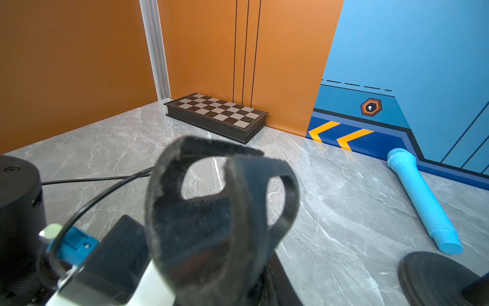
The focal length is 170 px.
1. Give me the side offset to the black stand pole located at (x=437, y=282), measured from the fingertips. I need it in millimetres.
right: 241 mm
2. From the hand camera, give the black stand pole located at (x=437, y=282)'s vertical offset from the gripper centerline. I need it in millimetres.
down: 141 mm
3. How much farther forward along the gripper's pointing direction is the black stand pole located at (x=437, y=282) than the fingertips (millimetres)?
approximately 60 mm
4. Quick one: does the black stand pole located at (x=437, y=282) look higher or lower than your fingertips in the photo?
lower
